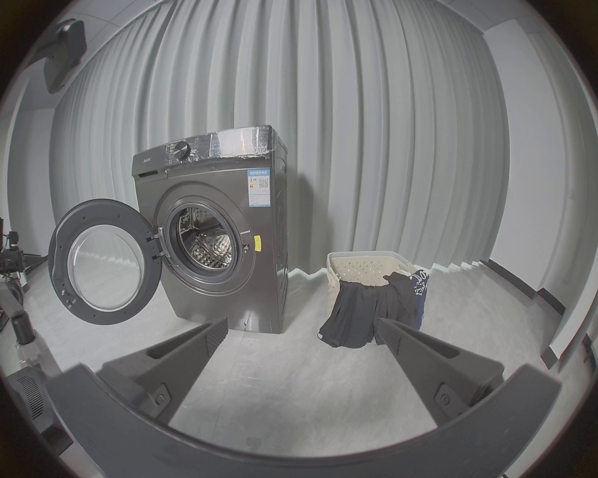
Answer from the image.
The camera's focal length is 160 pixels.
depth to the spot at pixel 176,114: 781 mm
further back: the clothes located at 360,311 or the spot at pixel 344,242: the spot at pixel 344,242
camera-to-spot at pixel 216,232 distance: 831 mm
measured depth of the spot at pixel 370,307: 521 mm
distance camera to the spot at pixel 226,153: 416 mm
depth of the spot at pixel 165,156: 420 mm
